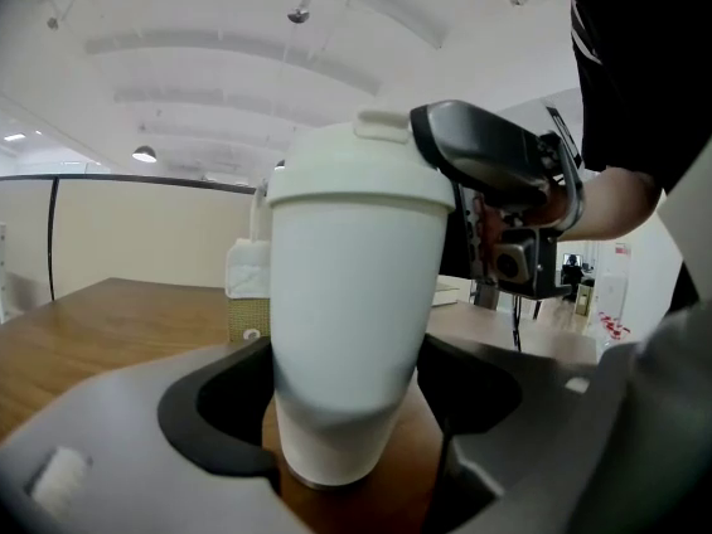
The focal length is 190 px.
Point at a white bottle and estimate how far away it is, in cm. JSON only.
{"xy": [356, 305], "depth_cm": 5.4}
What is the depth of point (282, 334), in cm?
6.3
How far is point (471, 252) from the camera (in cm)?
14.0
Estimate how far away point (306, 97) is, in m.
3.058
